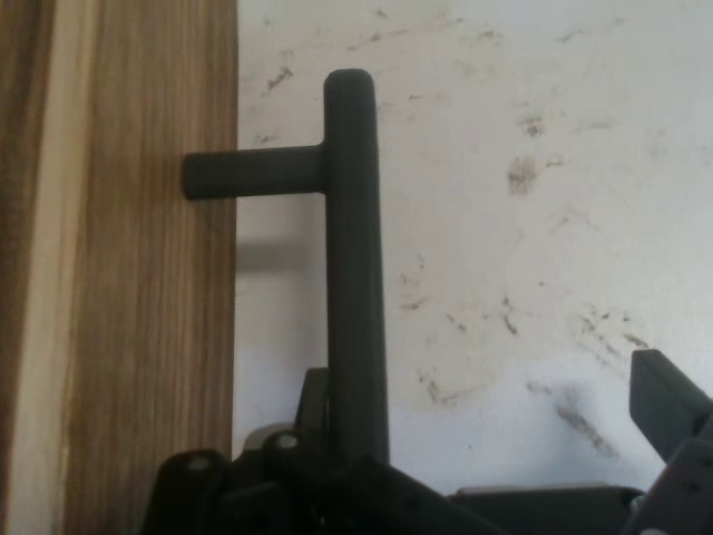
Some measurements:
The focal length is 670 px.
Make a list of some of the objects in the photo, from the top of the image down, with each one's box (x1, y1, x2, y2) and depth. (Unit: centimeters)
brown wooden board: [0, 0, 237, 535], 14.7 cm
black bar handle: [183, 69, 389, 464], 18.6 cm

